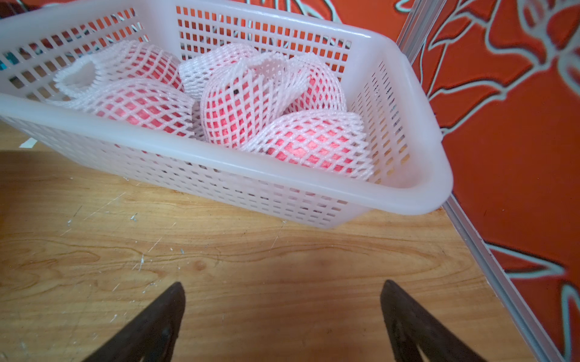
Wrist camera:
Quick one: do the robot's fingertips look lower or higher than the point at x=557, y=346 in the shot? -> Higher
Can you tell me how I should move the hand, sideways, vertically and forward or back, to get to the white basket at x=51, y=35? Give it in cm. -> Left 22.3 centimetres, up 11.4 centimetres and forward 16.3 centimetres
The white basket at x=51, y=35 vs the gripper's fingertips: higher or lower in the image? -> Higher
